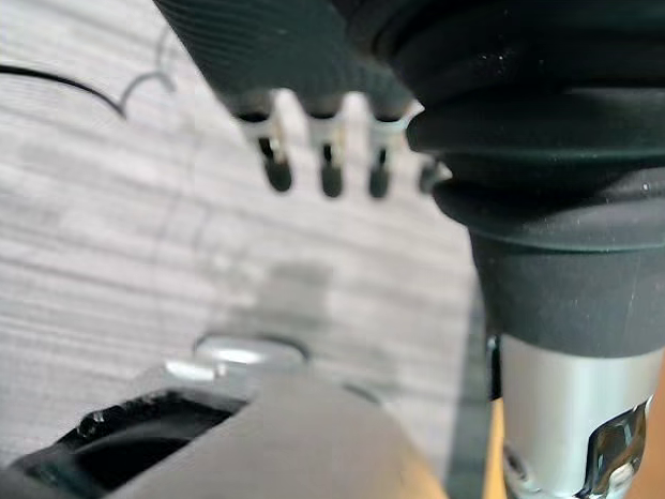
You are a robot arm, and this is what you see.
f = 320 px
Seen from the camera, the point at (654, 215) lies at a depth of 51 mm.
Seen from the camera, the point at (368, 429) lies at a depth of 128 mm.
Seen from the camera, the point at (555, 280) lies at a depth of 61 mm.
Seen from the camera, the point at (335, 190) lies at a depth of 206 mm.
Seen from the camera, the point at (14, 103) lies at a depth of 532 mm.
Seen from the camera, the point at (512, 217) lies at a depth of 60 mm.
